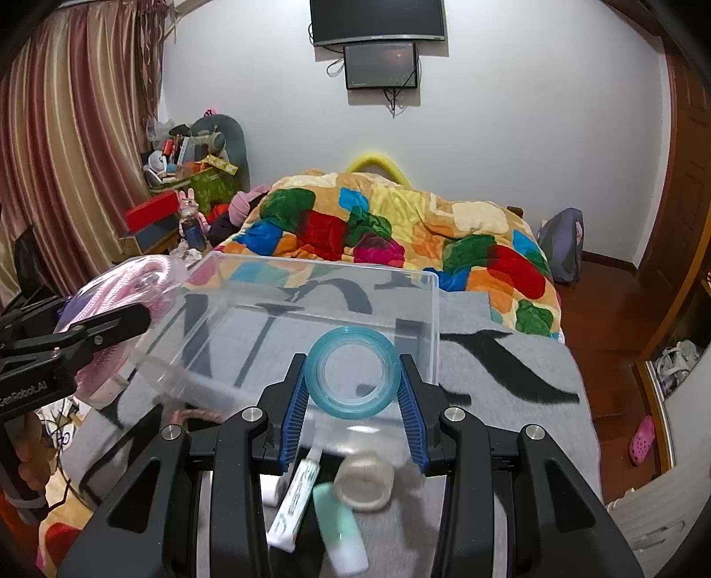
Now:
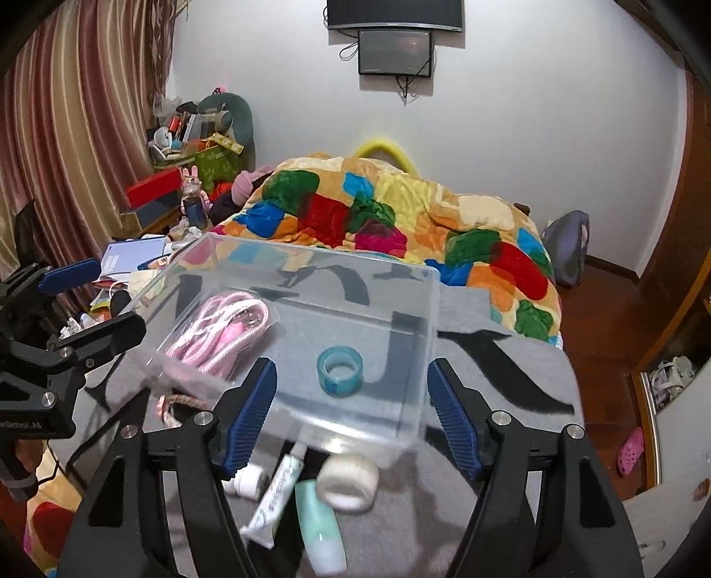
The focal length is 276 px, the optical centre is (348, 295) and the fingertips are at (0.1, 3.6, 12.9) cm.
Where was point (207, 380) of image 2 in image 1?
[223, 387]
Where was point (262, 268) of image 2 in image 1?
[265, 286]
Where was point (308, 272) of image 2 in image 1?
[310, 288]
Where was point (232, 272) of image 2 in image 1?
[237, 290]
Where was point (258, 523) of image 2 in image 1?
[279, 528]
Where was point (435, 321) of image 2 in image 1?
[437, 325]
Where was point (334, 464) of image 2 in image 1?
[350, 465]
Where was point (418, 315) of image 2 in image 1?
[421, 320]
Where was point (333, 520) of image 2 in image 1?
[352, 520]
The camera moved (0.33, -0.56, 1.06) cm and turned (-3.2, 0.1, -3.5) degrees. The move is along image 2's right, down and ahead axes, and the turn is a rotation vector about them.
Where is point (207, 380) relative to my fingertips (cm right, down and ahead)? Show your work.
In image 1: (223, 387)
Lens distortion: too large to triangulate
Depth ≈ 14.7 cm
Right of the camera ≈ -8.6 cm
Down from the camera ≈ 5.2 cm
From the fingertips = (right, down, depth) − fingertips = (-8.6, 5.2, 14.7) − (0.1, 3.6, 12.9) = (-8.7, 1.6, 1.8) cm
Between the fingers? no
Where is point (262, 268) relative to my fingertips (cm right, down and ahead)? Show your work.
In image 1: (265, 286)
Lens distortion: small
With the camera's turn undone = (265, 286) rotated by (3.2, -0.1, 3.5) degrees = (265, 265)
Shift in x = 265 − 262 = 3 px, too small to triangulate
Depth ≈ 28.8 cm
Right of the camera ≈ -9.4 cm
Down from the camera ≈ -2.9 cm
From the fingertips = (right, down, depth) − fingertips = (-9.4, -2.9, 28.8) − (0.1, 3.6, 12.9) = (-9.5, -6.5, 15.9) cm
Between the fingers? no
